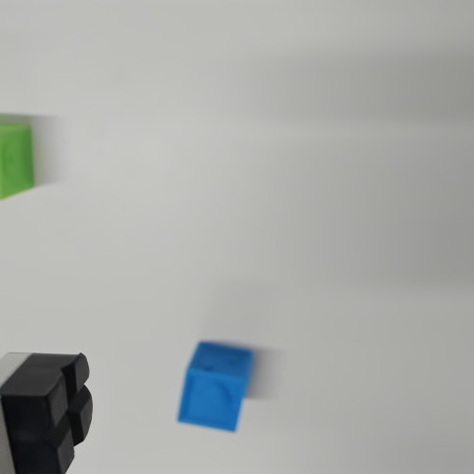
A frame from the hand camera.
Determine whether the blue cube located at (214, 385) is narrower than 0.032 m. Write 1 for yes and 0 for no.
0
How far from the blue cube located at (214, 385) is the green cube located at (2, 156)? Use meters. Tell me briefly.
It comes to 0.252 m.
